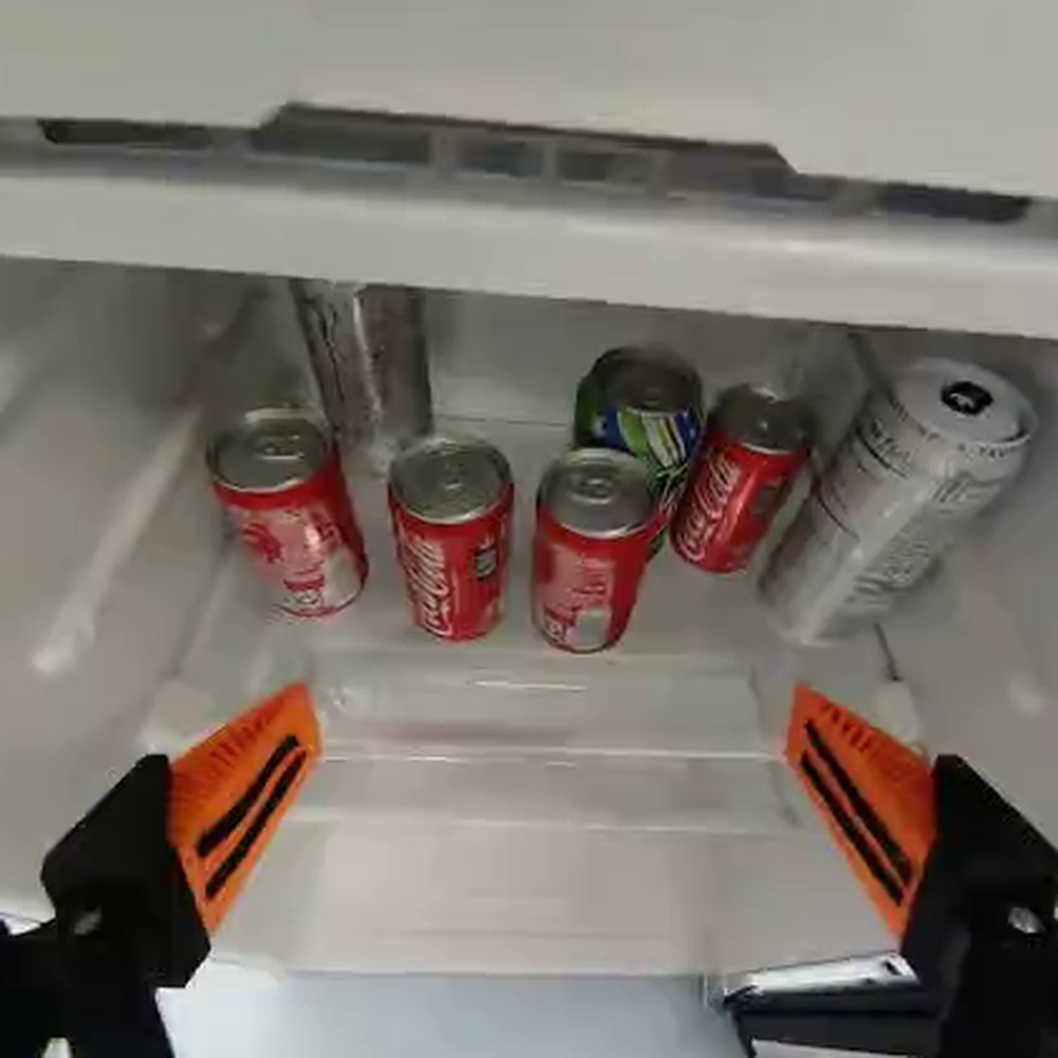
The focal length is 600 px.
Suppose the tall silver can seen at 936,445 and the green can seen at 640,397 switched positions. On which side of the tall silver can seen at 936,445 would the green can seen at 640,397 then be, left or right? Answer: right
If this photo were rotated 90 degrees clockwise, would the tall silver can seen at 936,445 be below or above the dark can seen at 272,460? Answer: below
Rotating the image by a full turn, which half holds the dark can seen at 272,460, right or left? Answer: left
